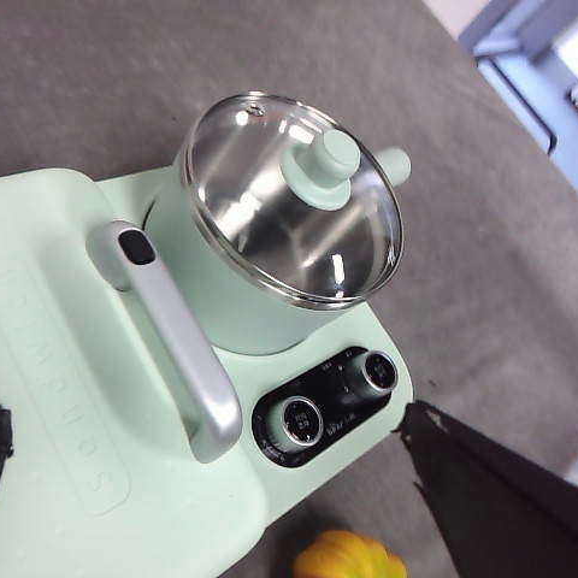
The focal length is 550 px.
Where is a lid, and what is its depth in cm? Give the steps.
Position in the image: (292, 198)
Edges: (182, 148), (400, 252)
Size in pixels = √((400 - 182)² + (252 - 148)²) = 242 px
Real size ≈ 15.6 cm
Distance = focal length · real size / size in pixels = 550 · 15.6 / 242 = 35.5 cm
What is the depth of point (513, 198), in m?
0.732
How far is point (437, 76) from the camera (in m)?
0.807
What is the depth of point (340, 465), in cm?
37.3
